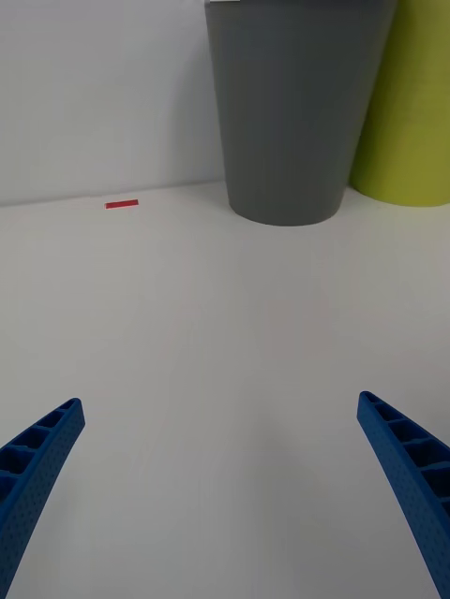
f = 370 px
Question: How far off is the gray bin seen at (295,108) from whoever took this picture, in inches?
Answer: 14.7 in.

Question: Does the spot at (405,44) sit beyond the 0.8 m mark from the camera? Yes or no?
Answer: No.

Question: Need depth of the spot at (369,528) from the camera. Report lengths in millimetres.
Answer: 197 mm.

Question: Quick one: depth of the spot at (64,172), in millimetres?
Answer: 526 mm.

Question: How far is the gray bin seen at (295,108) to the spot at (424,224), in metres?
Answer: 0.230 m.

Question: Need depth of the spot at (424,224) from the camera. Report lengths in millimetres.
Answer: 471 mm.

